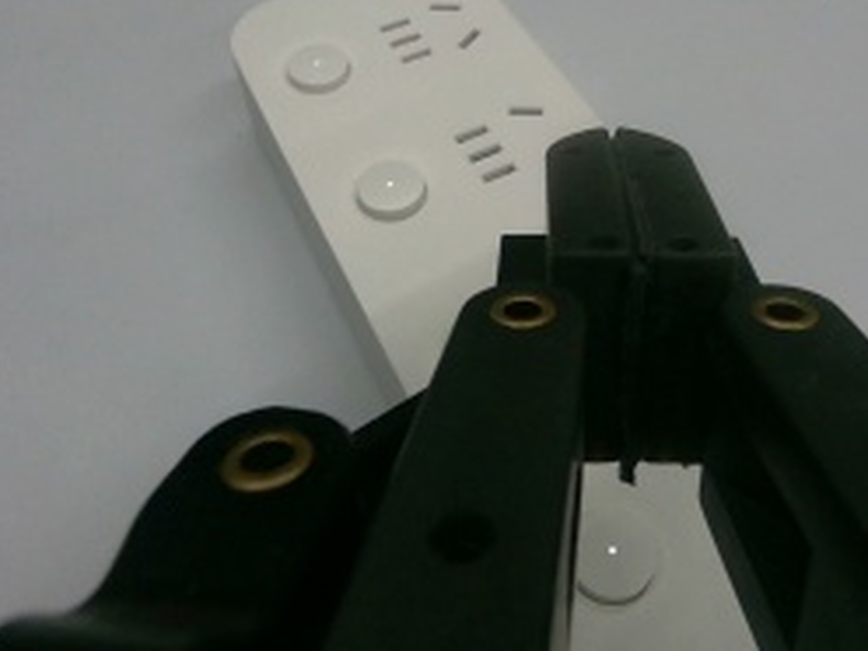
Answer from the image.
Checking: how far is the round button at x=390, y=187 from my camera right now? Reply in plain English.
The camera sees the round button at x=390, y=187 at a depth of 16.0 cm.

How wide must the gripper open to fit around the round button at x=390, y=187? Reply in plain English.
From the image, the width of the round button at x=390, y=187 is estimated at 1.5 cm.

